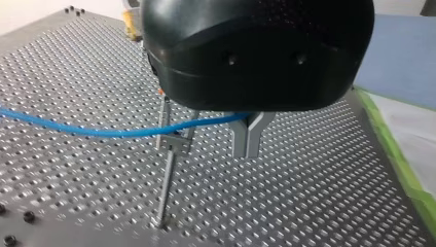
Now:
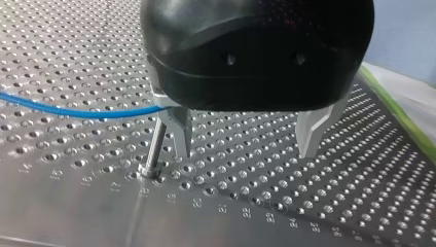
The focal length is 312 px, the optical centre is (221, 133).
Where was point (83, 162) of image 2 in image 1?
[116, 216]
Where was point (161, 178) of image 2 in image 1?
[168, 228]
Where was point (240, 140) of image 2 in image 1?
[234, 192]
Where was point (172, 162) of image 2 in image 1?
[177, 213]
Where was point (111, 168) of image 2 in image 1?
[134, 220]
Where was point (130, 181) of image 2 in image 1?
[146, 230]
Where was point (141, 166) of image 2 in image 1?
[153, 218]
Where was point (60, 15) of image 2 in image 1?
[106, 85]
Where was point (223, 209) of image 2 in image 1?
out of view
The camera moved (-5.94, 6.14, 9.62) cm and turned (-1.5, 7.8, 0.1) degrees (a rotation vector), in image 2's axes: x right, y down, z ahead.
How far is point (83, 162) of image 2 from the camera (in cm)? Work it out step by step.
In image 1: (116, 216)
Lens distortion: small
Without the rotation = (116, 216) rotated by (1.5, -7.8, -0.1) degrees = (67, 212)
Parallax in y = 212 - 162 = 50 px
Pixels from centre = 212 - 133 = 79 px
Depth = (focal length * move down - pixels from centre * move ahead) / parallax = (312 * 6.14 - 79 * 9.62) / 50 = (1915.68 - 759.98) / 50 = 1155.7 / 50 = 23.1 cm
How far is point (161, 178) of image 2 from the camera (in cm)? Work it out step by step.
In image 1: (168, 228)
Lens distortion: small
Without the rotation = (168, 228) rotated by (1.5, -7.8, -0.1) degrees = (124, 222)
Parallax in y = 222 - 178 = 44 px
Pixels from centre = 222 - 133 = 89 px
Depth = (focal length * move down - pixels from centre * move ahead) / parallax = (312 * 6.14 - 89 * 9.62) / 44 = (1915.68 - 856.18) / 44 = 1059.5 / 44 = 24.1 cm
